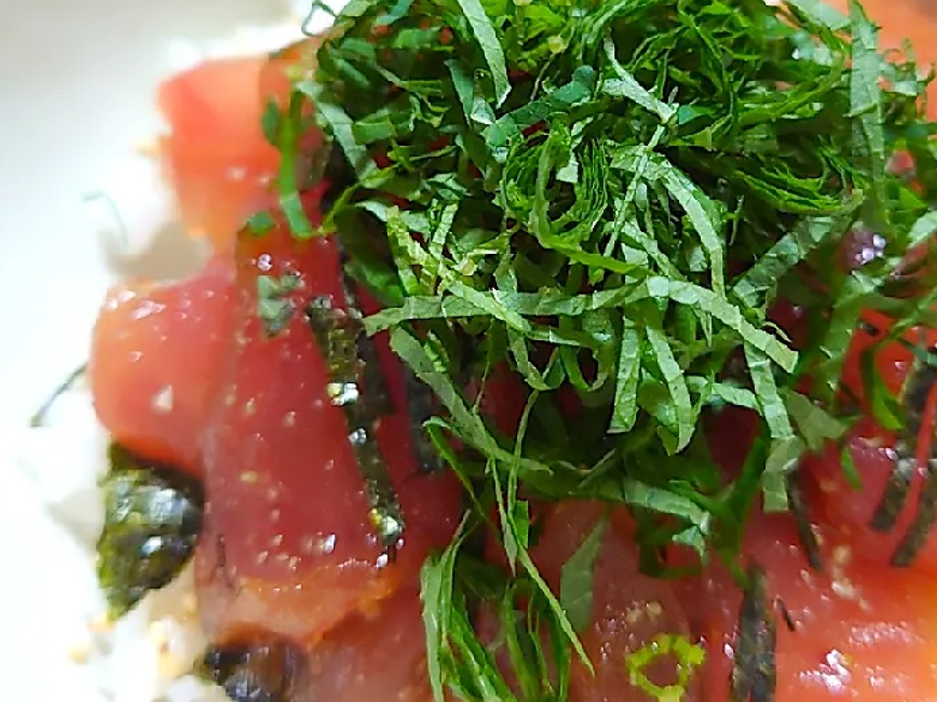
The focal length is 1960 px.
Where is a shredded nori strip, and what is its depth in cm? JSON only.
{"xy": [357, 408], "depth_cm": 19.2}
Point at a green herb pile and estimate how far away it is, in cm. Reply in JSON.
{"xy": [619, 249], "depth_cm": 18.0}
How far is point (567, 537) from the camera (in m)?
0.187
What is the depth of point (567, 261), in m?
0.182
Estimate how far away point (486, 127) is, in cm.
18.7
